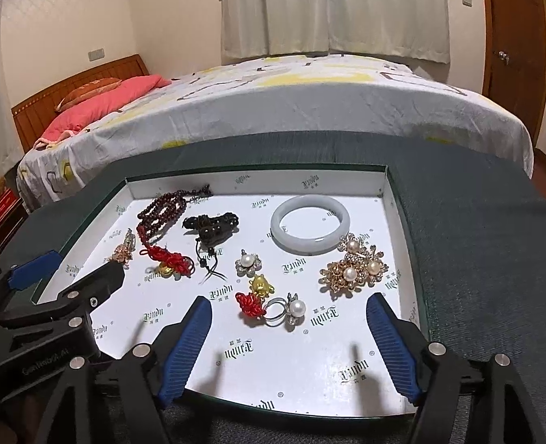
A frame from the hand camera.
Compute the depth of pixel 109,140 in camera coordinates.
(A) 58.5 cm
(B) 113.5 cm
A
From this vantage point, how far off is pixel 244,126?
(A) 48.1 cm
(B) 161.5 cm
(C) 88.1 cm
A
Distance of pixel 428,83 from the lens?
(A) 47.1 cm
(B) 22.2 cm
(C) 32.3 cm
A
